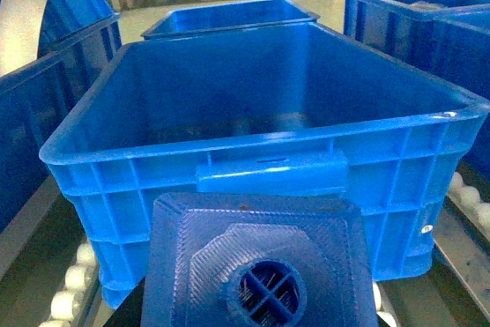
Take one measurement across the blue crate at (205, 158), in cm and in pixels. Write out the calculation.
Actual size ≈ 29.7 cm
Edges: (48, 166), (471, 146)
Size in the image = √((471 − 48)² + (166 − 146)²) = 423 px
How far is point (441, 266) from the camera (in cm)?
33.1
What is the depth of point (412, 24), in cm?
59.9
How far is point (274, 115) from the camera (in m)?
0.664
